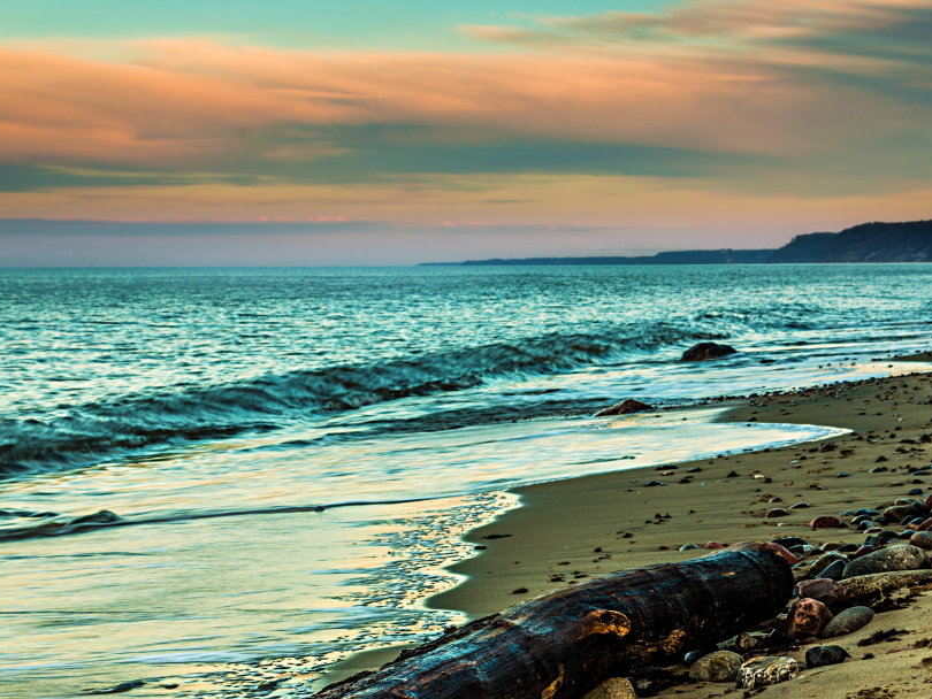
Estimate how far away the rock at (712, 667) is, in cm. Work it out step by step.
Opposite edges: (691, 665), (740, 667)
True size: about 22.8 cm
Size in pixels = sqrt((740 - 691)^2 + (667 - 665)^2) = 49 px
Focal length: about 1020 px
Depth = focal length * true size / size in pixels = 1020 * 22.8 / 49 = 474.6 cm
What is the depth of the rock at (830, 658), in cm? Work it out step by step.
Opposite edges: (805, 658), (848, 652)
True size: about 19.4 cm
Size in pixels = sqrt((848 - 805)^2 + (658 - 652)^2) = 43 px
Depth = focal length * true size / size in pixels = 1020 * 19.4 / 43 = 460.2 cm
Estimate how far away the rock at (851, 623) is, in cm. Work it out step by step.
Opposite edges: (822, 634), (874, 611)
True size: about 27.4 cm
Size in pixels = sqrt((874 - 822)^2 + (634 - 611)^2) = 57 px
Depth = focal length * true size / size in pixels = 1020 * 27.4 / 57 = 490.3 cm
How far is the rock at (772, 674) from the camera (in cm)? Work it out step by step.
Opposite edges: (736, 682), (799, 663)
True size: about 28.8 cm
Size in pixels = sqrt((799 - 736)^2 + (682 - 663)^2) = 66 px
Depth = focal length * true size / size in pixels = 1020 * 28.8 / 66 = 445.1 cm
